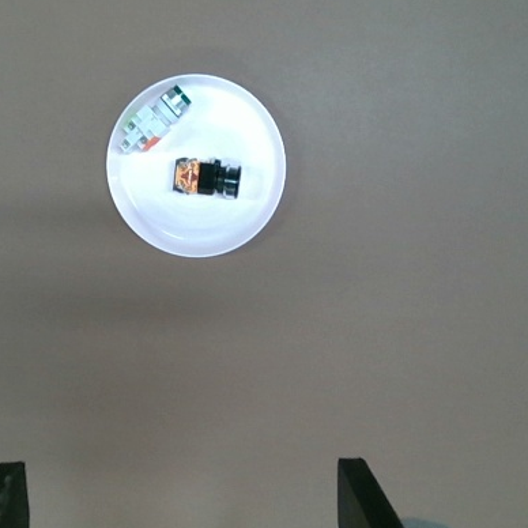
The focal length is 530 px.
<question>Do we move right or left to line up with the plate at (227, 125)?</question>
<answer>right</answer>
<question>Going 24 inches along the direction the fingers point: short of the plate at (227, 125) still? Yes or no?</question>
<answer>no</answer>
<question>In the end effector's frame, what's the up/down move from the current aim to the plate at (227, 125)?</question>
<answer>6.8 inches up</answer>
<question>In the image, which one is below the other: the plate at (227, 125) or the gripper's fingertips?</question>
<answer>the gripper's fingertips</answer>
